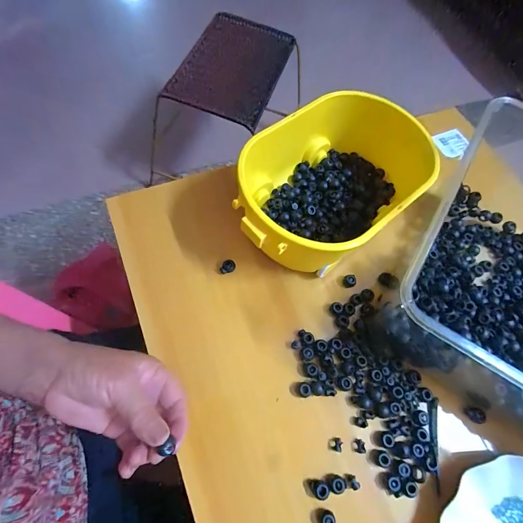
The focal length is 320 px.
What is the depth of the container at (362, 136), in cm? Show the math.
Edges: (252, 243), (406, 111)
Real size ≈ 24.8 cm
Apparent size = √((406 − 252)² + (243 − 111)²) = 203 px
Depth = focal length × real size ÷ apparent size = 320 × 24.8 ÷ 203 = 39.1 cm
